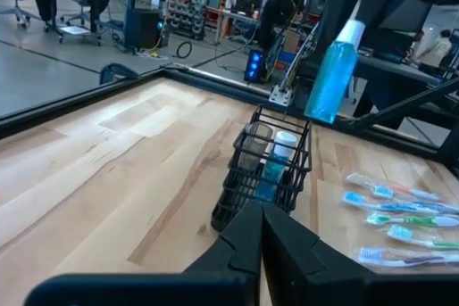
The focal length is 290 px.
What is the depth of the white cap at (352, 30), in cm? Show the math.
Actual size ≈ 2.0 cm
Endpoints: (347, 42), (357, 20)
Size in pixels = √((357 - 347)² + (42 - 20)²) = 24 px
Depth = focal length · actual size / size in pixels = 290 · 2.0 / 24 = 24.2 cm
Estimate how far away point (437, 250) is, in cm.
38.1
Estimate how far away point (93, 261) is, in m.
0.256
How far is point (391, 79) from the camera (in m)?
1.001
